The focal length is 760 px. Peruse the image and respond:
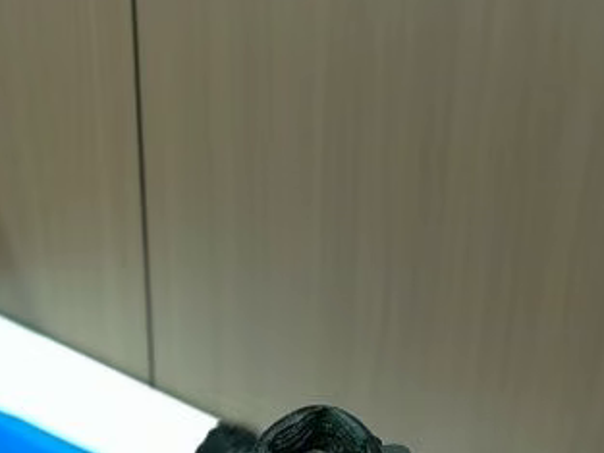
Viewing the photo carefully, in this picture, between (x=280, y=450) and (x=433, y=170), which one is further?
(x=433, y=170)

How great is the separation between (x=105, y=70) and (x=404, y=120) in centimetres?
27.9

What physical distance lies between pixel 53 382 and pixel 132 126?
0.842ft

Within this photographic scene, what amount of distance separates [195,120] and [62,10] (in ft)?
0.546

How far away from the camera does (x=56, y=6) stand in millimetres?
642

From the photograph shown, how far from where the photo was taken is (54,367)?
726 millimetres

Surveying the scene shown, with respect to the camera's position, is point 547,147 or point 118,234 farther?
point 118,234

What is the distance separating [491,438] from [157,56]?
37.1 cm

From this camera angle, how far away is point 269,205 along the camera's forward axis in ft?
1.834

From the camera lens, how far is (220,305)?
61.7 cm

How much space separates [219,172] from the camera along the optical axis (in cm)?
58.1

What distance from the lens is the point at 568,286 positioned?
17.29 inches

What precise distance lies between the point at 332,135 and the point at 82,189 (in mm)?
280

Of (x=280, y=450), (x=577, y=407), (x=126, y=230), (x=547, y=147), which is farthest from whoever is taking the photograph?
(x=126, y=230)

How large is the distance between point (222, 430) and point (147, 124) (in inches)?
13.26

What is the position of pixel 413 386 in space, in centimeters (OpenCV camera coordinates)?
(7.7, 11.1, 52.4)

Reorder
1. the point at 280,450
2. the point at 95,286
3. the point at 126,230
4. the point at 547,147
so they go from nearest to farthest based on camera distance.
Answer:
the point at 280,450, the point at 547,147, the point at 126,230, the point at 95,286

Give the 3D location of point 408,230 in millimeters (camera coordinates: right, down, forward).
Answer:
(69, 3, 494)

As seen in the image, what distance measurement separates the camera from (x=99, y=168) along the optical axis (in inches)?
26.05

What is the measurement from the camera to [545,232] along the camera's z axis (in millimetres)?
439

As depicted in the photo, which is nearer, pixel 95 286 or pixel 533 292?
pixel 533 292

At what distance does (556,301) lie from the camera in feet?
1.462

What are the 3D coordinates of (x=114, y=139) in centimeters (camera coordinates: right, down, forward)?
(-15.7, -7.3, 64.0)
